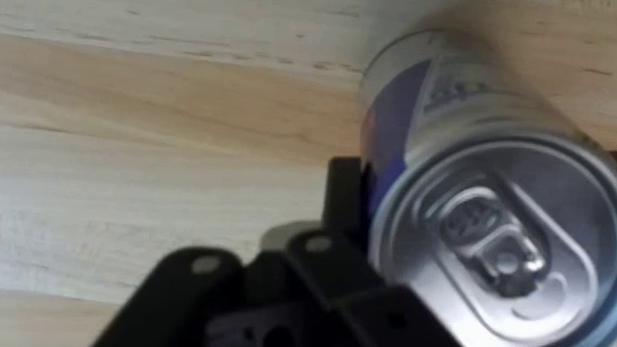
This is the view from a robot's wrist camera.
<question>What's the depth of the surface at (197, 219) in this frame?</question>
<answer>292 millimeters.</answer>
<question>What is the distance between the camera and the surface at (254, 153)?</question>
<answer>281 millimeters.</answer>
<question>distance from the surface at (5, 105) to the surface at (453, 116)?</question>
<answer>198 millimeters.</answer>
